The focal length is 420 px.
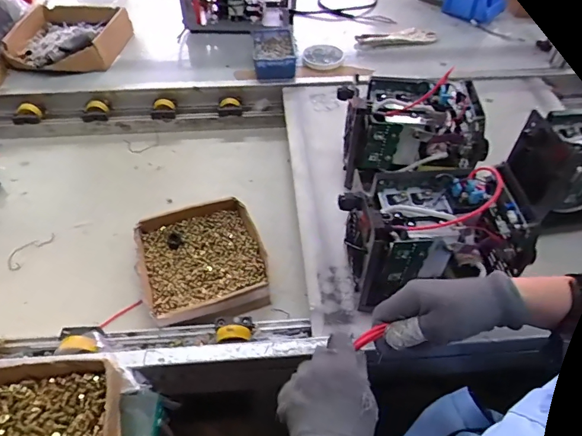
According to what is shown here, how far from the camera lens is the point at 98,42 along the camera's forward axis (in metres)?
0.964

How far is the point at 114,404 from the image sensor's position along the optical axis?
18.13 inches

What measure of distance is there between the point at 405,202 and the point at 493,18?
2.540 feet

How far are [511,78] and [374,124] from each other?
18.13 inches

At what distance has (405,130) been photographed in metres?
0.648

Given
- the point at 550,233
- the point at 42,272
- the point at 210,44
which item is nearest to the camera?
the point at 550,233

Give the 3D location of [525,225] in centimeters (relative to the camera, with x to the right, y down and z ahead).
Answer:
(26.2, 0.8, 47.0)

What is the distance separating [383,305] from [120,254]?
50.6cm

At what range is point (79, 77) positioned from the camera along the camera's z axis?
0.980 metres

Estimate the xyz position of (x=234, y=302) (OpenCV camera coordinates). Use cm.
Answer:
(-8.5, 12.6, 62.9)

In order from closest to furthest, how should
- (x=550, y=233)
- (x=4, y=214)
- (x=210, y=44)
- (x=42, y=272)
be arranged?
(x=550, y=233), (x=42, y=272), (x=4, y=214), (x=210, y=44)

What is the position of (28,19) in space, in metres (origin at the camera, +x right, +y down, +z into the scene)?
(-0.661, -0.501, 1.062)

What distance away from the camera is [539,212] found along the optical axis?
0.625m

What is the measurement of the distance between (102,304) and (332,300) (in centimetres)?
39.3

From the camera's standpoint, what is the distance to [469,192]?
51.3cm

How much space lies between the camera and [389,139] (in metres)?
0.659

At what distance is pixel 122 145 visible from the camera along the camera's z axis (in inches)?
37.05

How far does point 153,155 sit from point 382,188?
0.570 metres

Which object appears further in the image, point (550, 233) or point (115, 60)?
point (115, 60)

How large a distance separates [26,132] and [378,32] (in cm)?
86.3

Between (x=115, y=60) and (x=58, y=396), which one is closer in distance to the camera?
(x=58, y=396)

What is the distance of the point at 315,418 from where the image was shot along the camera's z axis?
377 mm

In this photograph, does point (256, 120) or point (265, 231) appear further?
point (256, 120)
